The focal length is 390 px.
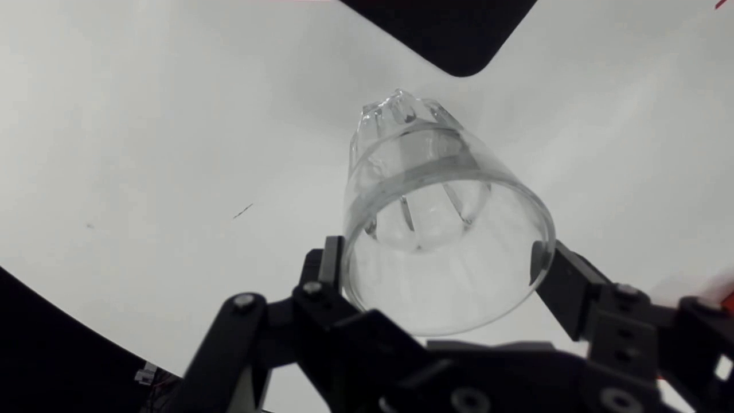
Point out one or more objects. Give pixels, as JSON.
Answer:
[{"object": "cup", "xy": [409, 178]}]

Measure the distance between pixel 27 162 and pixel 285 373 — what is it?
0.992 ft

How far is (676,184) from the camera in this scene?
12.53 inches

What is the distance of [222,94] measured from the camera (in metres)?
0.247

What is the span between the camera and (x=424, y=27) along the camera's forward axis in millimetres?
232

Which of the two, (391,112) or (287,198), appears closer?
(391,112)

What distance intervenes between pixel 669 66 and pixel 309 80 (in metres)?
0.236

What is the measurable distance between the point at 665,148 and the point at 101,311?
0.482 metres

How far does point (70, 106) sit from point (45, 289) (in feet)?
0.577

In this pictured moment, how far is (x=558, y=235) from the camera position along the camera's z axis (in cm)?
34.3

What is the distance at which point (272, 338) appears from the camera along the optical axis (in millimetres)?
109

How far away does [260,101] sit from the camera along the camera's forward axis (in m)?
0.251

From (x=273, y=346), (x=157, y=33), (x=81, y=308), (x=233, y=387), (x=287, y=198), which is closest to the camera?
(x=233, y=387)

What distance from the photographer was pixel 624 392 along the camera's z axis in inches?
2.81

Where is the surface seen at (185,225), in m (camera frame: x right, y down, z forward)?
(-0.135, 0.015, 0.302)

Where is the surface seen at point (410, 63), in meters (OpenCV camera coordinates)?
(0.031, -0.089, 0.245)

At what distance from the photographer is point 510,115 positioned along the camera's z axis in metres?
0.271

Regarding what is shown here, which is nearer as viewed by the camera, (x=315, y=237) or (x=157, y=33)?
(x=157, y=33)
